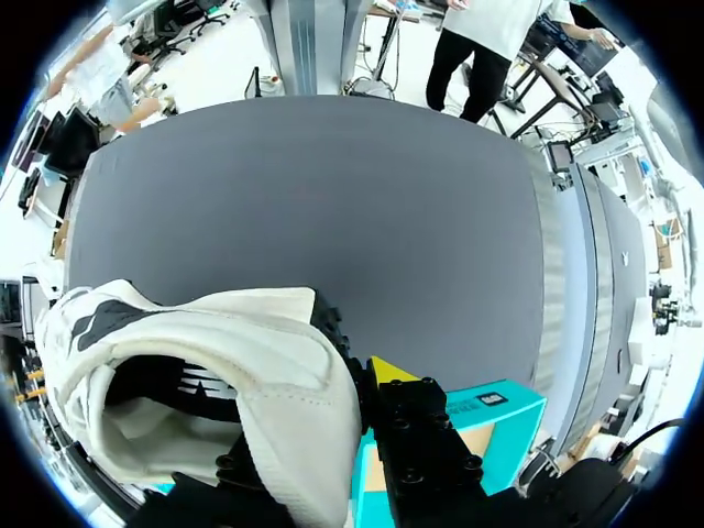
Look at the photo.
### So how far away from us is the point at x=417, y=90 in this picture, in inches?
50.2 inches

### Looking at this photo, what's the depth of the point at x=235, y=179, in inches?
16.0 inches

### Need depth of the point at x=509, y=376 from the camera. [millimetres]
417 millimetres

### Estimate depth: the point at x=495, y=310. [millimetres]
426 millimetres

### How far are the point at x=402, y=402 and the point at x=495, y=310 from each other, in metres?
0.459 metres

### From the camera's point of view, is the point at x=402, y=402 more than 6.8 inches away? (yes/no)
no

